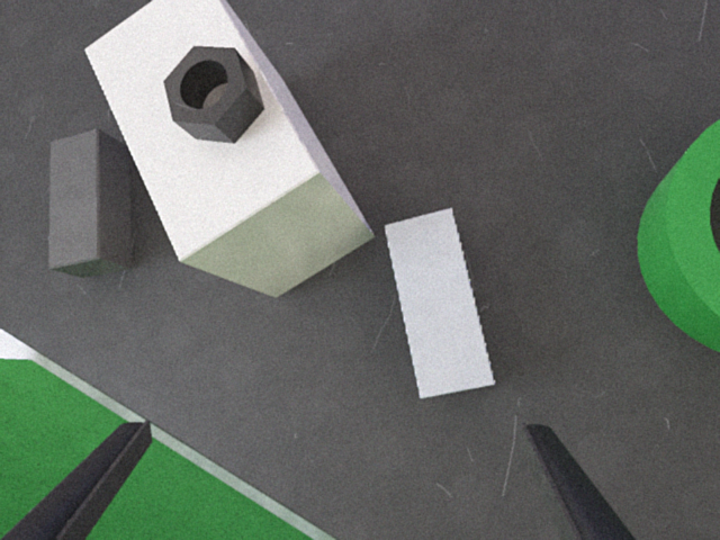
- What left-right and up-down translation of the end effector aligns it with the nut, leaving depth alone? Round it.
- Needs 6 cm to the left and 8 cm up to point at the nut.
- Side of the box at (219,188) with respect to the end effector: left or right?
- That's left.
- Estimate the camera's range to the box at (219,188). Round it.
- Roughly 21 cm.
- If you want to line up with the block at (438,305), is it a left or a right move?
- Hmm, right.
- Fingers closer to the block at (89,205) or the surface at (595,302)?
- I'd say the surface at (595,302).
